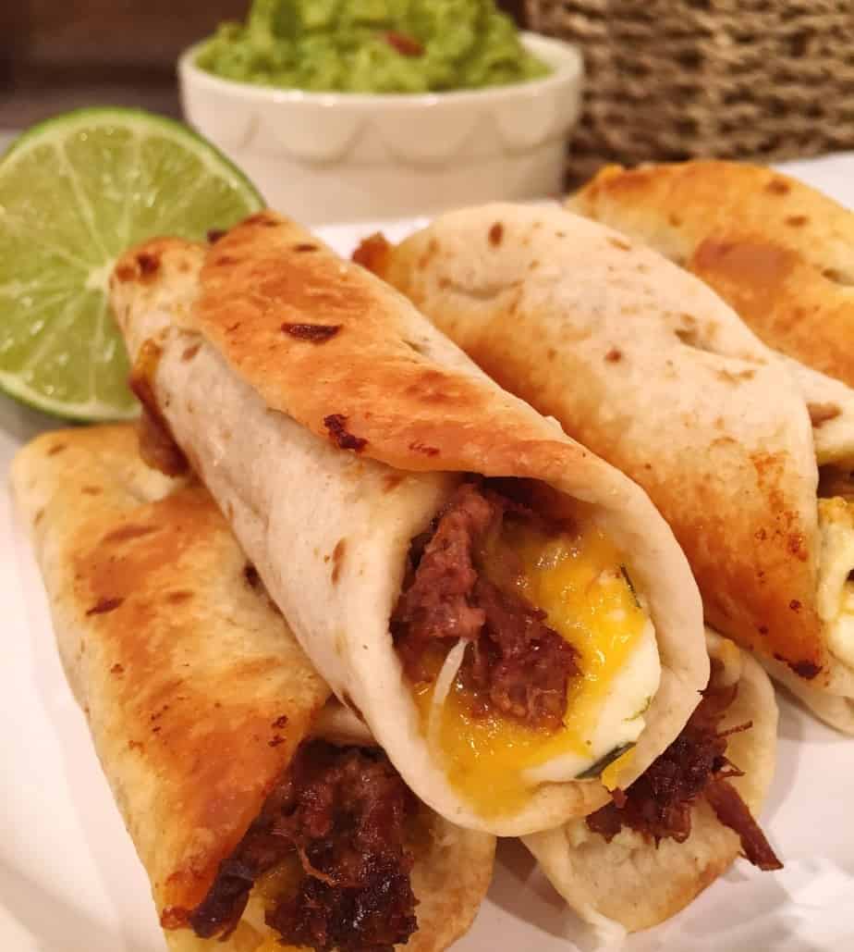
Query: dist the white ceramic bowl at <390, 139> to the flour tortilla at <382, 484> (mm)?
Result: About 215 mm
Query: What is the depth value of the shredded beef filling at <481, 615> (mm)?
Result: About 205 mm
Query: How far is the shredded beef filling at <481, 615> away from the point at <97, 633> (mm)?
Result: About 73 mm
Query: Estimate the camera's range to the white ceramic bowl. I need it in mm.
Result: About 414 mm
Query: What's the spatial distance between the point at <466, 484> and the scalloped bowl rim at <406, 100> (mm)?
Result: About 215 mm
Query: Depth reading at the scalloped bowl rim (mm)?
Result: About 408 mm
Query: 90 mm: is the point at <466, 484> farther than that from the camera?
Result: Yes
